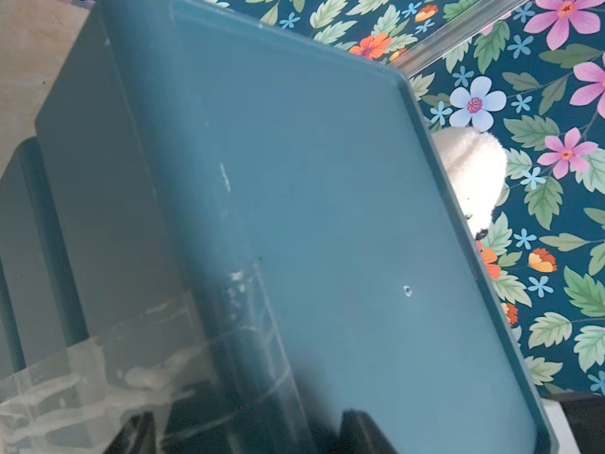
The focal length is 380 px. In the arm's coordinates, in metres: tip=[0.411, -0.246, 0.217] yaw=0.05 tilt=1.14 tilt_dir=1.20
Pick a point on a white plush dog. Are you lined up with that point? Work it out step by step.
White plush dog: pixel (471, 151)
Where the gripper would land if lowered vertically: (253, 433)
Offset right in the picture ≈ 0.330 m
Offset up in the picture ≈ 0.258 m
Picture right, in the arm's axes = (cos(yaw), sin(yaw)) = (cos(0.05), sin(0.05)) = (0.999, 0.050)
Picture up, in the arm's axes = (-sin(yaw), cos(yaw)) = (-0.050, 0.999)
Move = offset right × picture right + offset up × picture up = 0.330 × (0.999, 0.050) + 0.258 × (-0.050, 0.999) = (0.317, 0.274) m
Target = tip + move = (0.411, -0.246) + (0.317, 0.274) = (0.728, 0.028) m
Distance to move = √(0.317² + 0.274²) = 0.419 m
Lined up (within 0.02 m)? 0.419 ≥ 0.02, so no
